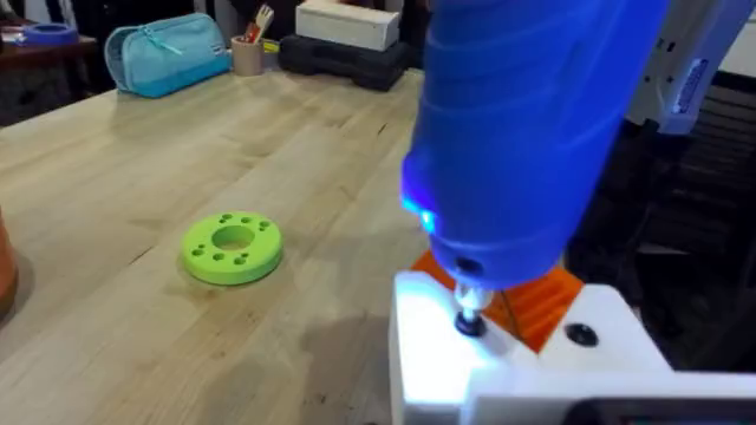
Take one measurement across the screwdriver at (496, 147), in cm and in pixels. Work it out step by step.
Real span ≈ 5.6 cm
Edges: (413, 132), (603, 166)
Apparent span = √((603 − 413)² + (166 − 132)²) = 193 px
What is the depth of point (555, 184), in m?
0.121
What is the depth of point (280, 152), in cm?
59.1
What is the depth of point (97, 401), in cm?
28.2
